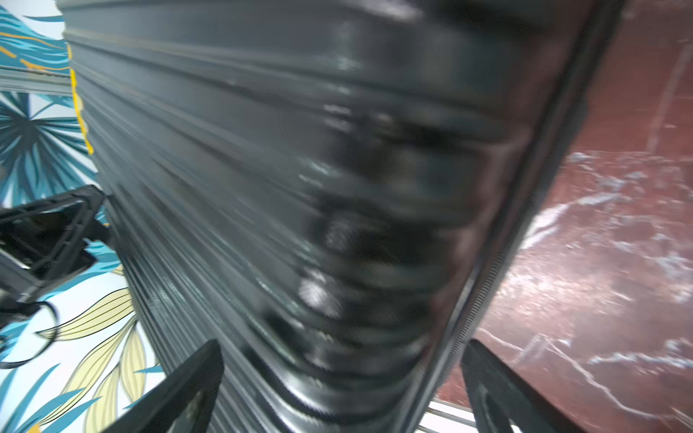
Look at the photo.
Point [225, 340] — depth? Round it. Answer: about 14 centimeters
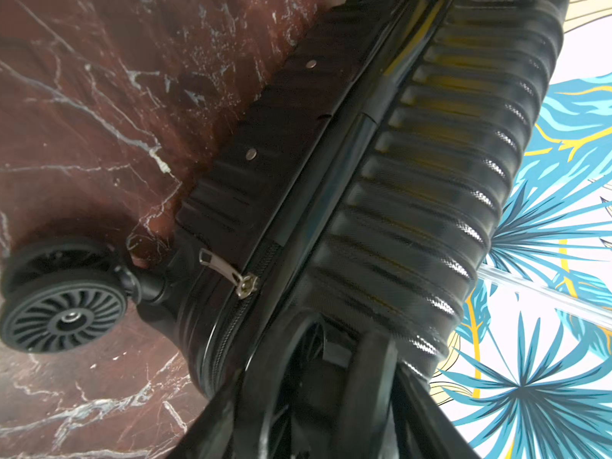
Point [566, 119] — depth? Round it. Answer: about 40 centimeters
